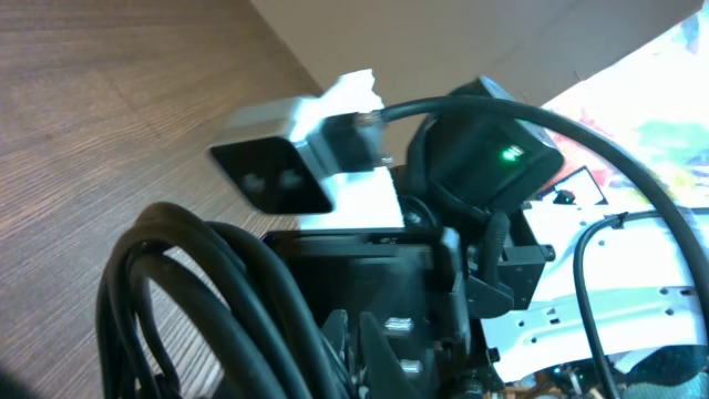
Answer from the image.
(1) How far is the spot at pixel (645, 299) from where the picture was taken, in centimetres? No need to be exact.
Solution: 29 centimetres
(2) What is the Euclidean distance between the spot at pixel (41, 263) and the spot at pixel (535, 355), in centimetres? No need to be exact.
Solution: 41 centimetres
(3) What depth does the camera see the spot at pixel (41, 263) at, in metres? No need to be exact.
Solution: 0.25 metres
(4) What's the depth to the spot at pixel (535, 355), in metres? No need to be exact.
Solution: 0.33 metres
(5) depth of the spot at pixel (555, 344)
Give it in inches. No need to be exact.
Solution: 13 inches
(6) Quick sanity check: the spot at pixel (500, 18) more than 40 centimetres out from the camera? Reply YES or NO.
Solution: YES
